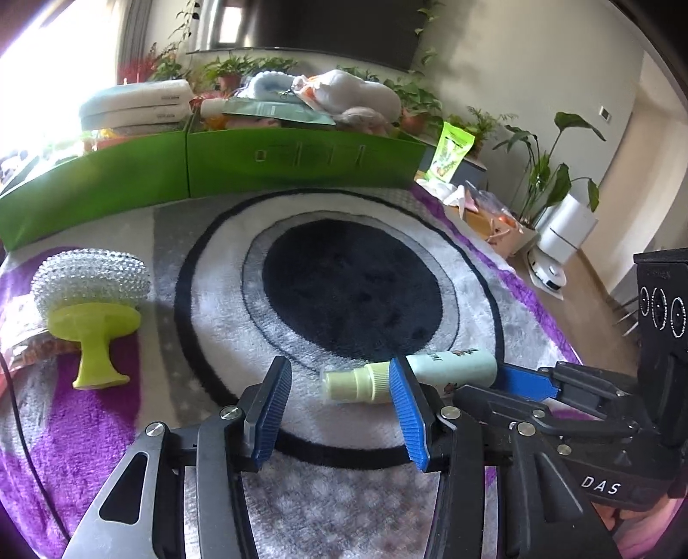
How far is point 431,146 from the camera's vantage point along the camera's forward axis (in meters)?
1.17

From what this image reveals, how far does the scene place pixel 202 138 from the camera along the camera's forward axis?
0.584ft

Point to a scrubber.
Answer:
[90,297]

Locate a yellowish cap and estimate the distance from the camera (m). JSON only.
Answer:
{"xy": [357, 383], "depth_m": 0.123}

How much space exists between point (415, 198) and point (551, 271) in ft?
5.18

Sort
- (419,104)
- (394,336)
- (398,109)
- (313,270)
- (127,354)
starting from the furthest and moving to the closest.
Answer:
(419,104)
(398,109)
(313,270)
(394,336)
(127,354)

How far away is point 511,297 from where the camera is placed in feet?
0.73

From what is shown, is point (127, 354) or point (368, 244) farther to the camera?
point (368, 244)

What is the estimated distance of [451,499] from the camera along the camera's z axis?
0.04m

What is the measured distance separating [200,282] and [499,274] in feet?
0.89

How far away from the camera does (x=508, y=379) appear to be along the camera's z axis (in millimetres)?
137

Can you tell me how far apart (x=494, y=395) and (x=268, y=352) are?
0.12 meters

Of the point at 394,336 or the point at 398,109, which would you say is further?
the point at 398,109

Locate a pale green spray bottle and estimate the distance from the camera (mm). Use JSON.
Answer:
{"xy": [452, 366], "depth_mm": 131}

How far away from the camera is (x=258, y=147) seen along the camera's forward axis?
0.690ft

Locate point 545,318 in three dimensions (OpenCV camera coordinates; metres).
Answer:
(0.212, 0.025, 0.216)

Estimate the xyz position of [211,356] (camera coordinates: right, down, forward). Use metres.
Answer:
(-0.070, 0.033, 0.127)

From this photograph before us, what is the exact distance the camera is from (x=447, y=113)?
119.0 centimetres

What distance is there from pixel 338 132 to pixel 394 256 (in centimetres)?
14.0

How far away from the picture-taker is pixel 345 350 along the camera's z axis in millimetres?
149

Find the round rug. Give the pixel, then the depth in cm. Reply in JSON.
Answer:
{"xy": [353, 284], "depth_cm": 18.5}
